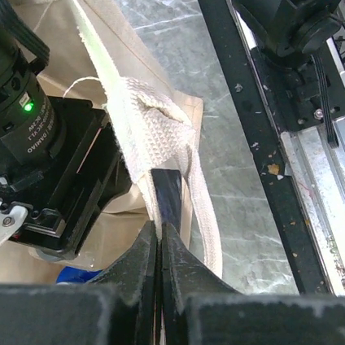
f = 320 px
### With 10 in more along my pointing direction, would I still be short of the black rail at pixel column 262, row 147? (Y/N)
N

### how much to nudge the hand left or right for the black rail at pixel column 262, row 147
Measure in inches. Round it.
The left/right displacement of the black rail at pixel column 262, row 147 relative to the tool tip is 5 in right.

